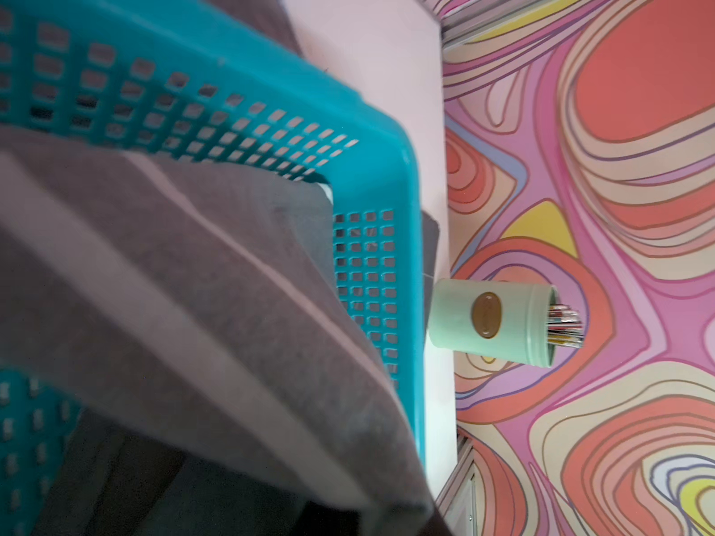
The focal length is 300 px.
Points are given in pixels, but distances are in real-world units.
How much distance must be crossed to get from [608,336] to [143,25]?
58.2 centimetres

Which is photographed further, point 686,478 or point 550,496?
point 550,496

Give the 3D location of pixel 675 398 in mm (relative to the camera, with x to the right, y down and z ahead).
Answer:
(437, 168, 397)

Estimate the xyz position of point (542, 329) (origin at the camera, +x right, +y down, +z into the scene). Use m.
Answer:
(0.221, 0.069, 0.351)

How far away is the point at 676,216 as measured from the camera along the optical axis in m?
0.373

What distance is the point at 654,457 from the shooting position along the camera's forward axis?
0.421 meters

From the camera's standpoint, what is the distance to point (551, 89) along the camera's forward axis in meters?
0.440

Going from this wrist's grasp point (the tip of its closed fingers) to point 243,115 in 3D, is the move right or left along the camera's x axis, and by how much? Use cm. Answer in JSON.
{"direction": "left", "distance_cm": 5.6}

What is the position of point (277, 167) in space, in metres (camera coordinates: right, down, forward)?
(-0.051, -0.061, 0.193)

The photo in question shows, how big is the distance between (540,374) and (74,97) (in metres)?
0.615

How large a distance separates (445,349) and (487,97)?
0.407 meters

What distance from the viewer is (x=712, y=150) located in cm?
34.6

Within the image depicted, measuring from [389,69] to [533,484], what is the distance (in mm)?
682

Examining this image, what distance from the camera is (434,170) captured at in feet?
1.487

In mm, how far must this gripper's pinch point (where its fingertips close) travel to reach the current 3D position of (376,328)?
140

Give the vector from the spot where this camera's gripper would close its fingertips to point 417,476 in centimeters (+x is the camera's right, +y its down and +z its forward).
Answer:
(1.0, -0.5, -2.8)

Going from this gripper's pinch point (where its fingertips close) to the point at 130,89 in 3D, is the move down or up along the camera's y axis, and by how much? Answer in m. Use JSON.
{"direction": "up", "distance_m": 0.110}

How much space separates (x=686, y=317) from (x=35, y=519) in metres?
0.627

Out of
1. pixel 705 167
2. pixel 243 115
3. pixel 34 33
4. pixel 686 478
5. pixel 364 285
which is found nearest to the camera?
pixel 34 33

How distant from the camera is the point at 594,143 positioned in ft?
1.368

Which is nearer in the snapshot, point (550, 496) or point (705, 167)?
point (705, 167)

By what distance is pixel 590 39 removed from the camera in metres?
0.405

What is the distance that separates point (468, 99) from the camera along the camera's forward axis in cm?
51.9

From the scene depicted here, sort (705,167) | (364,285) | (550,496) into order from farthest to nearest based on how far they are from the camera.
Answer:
(550,496)
(705,167)
(364,285)

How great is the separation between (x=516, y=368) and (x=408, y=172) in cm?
46.9

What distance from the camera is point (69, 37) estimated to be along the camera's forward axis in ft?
0.288

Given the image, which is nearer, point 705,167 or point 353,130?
point 353,130
